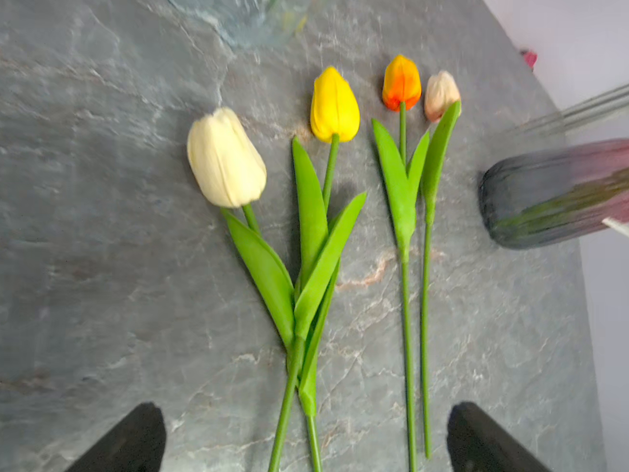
width of the orange tulip at column 401, row 78 (millimetres)	30
width of the yellow tulip at column 333, row 108 (millimetres)	31
width of the cream tulip at column 227, row 166 (millimetres)	32
